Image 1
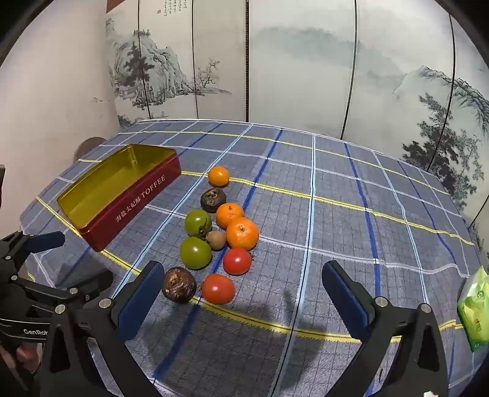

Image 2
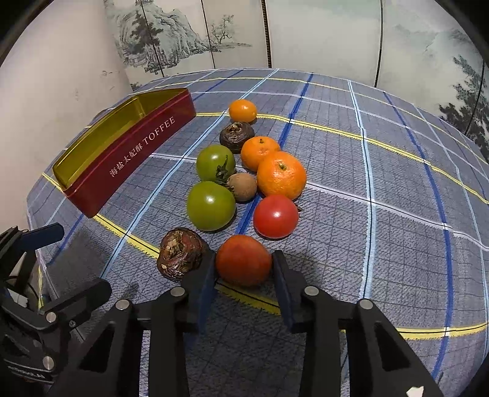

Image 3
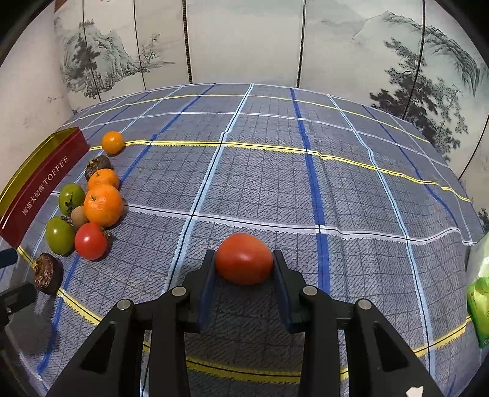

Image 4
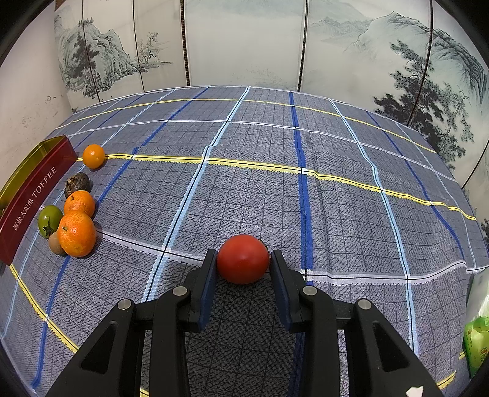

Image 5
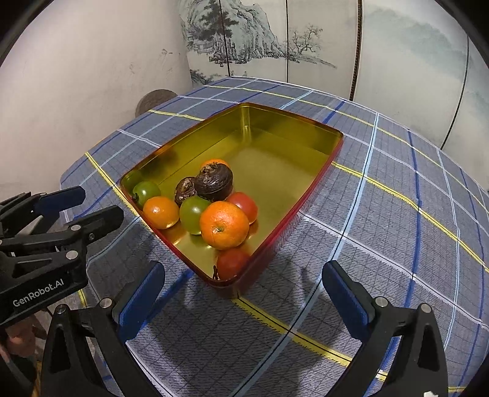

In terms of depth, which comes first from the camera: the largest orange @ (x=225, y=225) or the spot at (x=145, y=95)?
The largest orange @ (x=225, y=225).
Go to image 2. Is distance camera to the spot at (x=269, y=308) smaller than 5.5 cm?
Nope.
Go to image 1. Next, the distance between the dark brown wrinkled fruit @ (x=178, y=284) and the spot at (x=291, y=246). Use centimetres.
Approx. 14.6 cm.
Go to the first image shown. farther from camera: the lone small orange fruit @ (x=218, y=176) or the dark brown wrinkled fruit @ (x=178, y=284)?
The lone small orange fruit.
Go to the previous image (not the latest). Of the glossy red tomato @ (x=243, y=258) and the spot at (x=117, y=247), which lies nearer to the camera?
The glossy red tomato @ (x=243, y=258).
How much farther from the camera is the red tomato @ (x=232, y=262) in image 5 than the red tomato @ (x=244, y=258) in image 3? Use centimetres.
3.8 cm.
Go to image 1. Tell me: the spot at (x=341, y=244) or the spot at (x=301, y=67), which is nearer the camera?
The spot at (x=341, y=244).
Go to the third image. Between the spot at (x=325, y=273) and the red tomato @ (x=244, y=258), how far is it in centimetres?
Approx. 6.3 cm.
